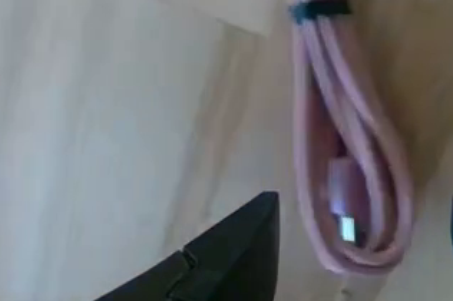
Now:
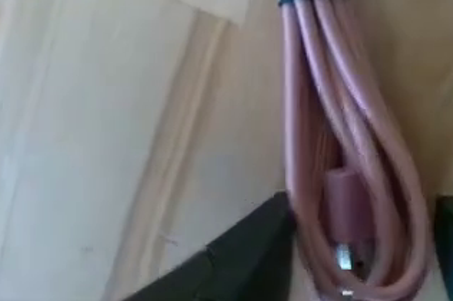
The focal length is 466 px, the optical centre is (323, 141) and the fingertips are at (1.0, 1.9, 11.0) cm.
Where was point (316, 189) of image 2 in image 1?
[321, 177]
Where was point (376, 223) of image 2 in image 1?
[369, 205]
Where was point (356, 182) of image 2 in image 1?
[354, 170]
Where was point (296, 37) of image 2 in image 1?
[304, 53]
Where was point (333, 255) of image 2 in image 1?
[337, 227]
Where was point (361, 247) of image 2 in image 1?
[361, 219]
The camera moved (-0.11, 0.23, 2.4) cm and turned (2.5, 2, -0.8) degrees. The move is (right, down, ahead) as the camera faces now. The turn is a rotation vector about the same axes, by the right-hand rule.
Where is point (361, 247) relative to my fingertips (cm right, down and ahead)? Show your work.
Same point in image 1: (361, 219)
Lens distortion: small, but the point shifts too little to triangulate reliably
Depth ≈ 9.8 cm
Right of the camera = (x − centre x) × depth / focal length = (361 − 323) × 9.8 / 466 = 0.8 cm
Down from the camera = (y − centre y) × depth / focal length = (247 − 141) × 9.8 / 466 = 2.2 cm
From the fingertips = (right, down, depth) − fingertips = (0.8, 2.2, 9.8) − (1.0, 1.9, 11.0) = (-0.2, 0.3, -1.2) cm
Between the fingers? yes
